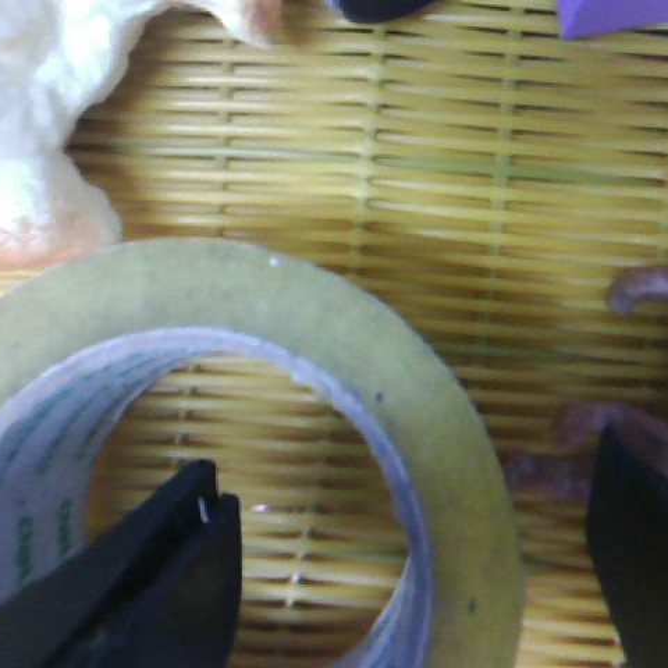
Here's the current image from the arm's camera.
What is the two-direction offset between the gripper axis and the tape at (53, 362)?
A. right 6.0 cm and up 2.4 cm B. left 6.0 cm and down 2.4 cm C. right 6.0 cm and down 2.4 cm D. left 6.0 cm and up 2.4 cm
D
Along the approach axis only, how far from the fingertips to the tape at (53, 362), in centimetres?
0.6 cm
